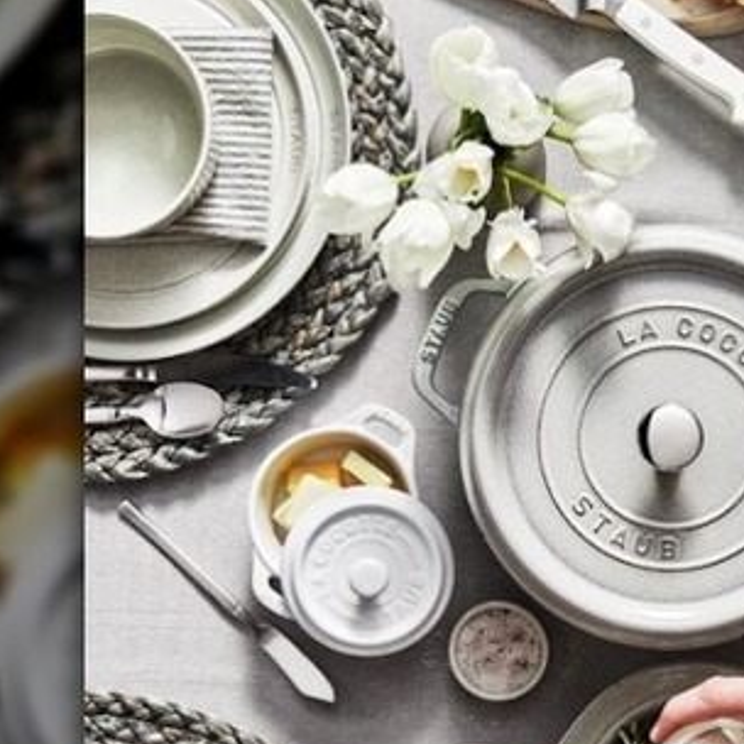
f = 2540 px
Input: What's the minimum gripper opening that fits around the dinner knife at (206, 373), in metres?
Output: 0.02 metres.
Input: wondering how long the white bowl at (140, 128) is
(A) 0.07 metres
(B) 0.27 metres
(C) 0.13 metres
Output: C
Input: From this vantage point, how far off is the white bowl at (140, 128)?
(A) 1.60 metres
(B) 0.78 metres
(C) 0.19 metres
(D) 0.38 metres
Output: A
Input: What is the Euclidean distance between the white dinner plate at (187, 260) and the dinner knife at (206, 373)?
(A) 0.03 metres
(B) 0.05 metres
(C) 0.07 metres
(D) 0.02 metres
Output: C
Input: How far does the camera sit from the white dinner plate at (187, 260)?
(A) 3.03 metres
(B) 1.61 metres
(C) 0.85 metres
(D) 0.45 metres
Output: B
